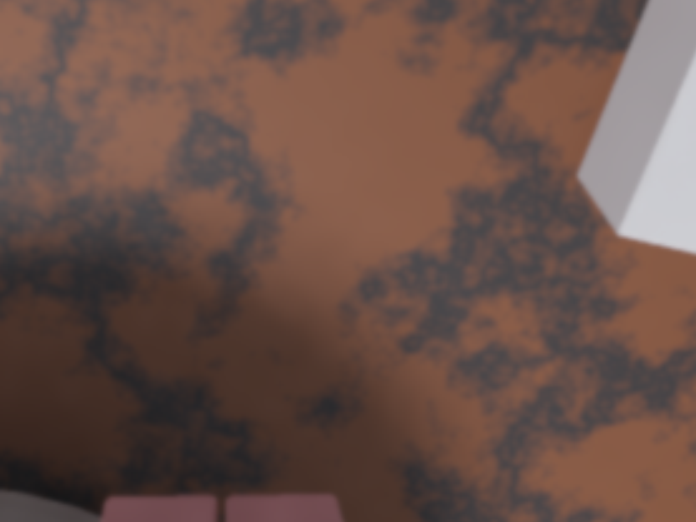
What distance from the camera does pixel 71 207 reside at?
205mm

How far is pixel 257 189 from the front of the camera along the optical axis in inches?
8.13

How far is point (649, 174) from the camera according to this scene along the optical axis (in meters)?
0.183

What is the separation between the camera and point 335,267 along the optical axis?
216 millimetres

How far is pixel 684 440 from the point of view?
24.4 cm

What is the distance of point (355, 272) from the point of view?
0.217 metres
